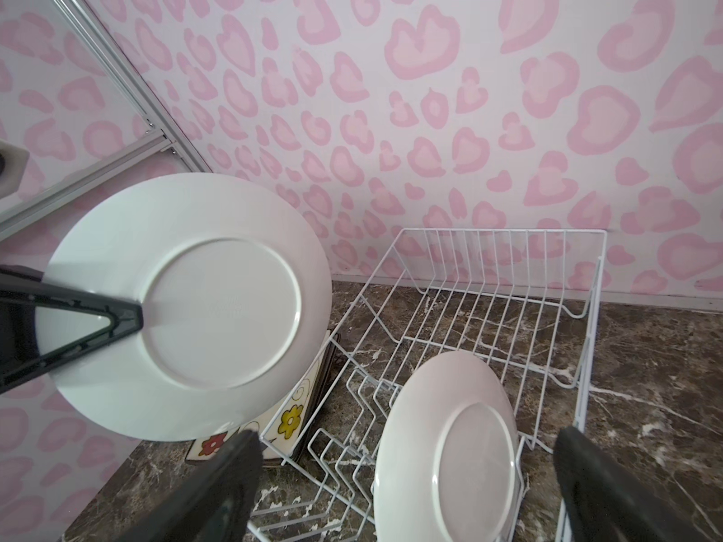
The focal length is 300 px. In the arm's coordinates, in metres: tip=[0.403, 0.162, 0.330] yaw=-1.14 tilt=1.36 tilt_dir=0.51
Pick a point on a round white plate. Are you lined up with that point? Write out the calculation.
Round white plate: pixel (187, 306)
Going straight down, the gripper lands: below the picture
Offset right in the picture ≈ -0.157 m
Offset up in the picture ≈ 0.103 m
Picture right, in the arm's axes = (cos(yaw), sin(yaw)) = (cos(-1.14), sin(-1.14)) = (0.418, -0.909)
Picture up, in the arm's axes = (-sin(yaw), cos(yaw)) = (0.909, 0.418)
Move = offset right * picture right + offset up * picture up = -0.157 * (0.418, -0.909) + 0.103 * (0.909, 0.418) = (0.028, 0.186) m
Target = tip + move = (0.403, 0.162) + (0.028, 0.186) = (0.431, 0.348) m
Distance to move = sqrt(0.028^2 + 0.186^2) = 0.188 m
Lined up (within 0.02 m)? 0.188 >= 0.02, so no
